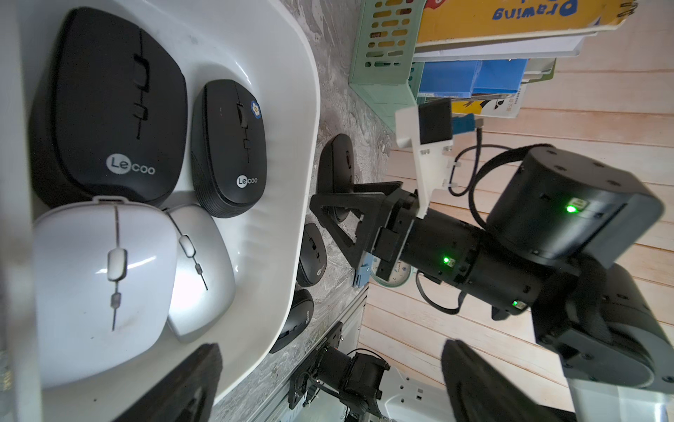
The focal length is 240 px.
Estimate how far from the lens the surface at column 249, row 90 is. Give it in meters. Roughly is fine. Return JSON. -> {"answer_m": 0.20}
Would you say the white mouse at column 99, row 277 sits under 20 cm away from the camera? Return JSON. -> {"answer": true}
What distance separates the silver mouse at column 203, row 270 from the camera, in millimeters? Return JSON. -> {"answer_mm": 176}
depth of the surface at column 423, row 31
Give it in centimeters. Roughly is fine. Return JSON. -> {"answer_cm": 31}
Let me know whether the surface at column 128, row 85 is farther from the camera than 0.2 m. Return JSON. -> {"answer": false}
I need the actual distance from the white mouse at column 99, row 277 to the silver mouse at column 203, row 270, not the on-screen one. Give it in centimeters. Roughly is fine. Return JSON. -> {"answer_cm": 7}
